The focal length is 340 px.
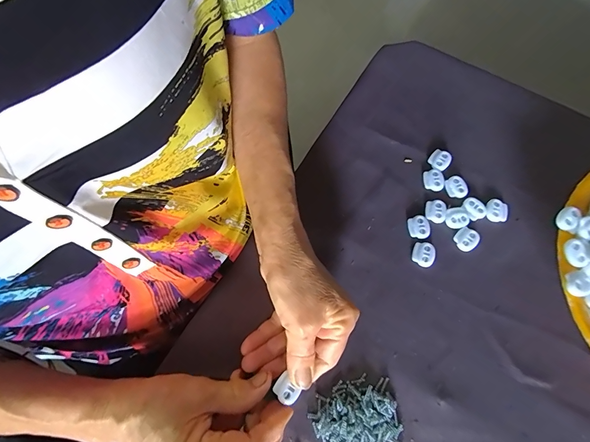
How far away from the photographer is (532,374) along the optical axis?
0.920 ft

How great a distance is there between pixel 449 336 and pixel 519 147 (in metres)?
0.20

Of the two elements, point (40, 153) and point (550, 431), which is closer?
point (40, 153)

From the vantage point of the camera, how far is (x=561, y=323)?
0.29 meters

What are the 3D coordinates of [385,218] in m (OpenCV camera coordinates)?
(0.086, -0.002, 0.326)

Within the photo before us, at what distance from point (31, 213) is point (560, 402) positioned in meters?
0.38

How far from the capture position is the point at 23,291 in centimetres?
20.1

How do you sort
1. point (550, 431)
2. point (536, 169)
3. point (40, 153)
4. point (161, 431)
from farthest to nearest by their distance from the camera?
point (536, 169) > point (550, 431) > point (161, 431) > point (40, 153)

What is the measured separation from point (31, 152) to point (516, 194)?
1.223ft

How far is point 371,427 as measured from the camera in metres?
0.26

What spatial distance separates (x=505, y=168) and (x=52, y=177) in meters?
0.37

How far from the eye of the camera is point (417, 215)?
323 mm

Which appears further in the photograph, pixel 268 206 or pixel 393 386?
pixel 393 386

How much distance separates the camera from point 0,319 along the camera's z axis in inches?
7.97

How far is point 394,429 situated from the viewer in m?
0.27

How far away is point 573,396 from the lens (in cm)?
27.3

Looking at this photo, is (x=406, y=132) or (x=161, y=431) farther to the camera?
(x=406, y=132)

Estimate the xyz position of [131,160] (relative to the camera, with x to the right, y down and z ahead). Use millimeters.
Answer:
(-84, -31, 176)

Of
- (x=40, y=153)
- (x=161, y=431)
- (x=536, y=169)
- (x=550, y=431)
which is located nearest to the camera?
(x=40, y=153)

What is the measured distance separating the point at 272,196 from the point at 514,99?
0.29m

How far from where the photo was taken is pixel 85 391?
0.24m

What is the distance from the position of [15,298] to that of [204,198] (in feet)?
0.42

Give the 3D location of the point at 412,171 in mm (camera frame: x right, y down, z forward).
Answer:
(118, -50, 342)
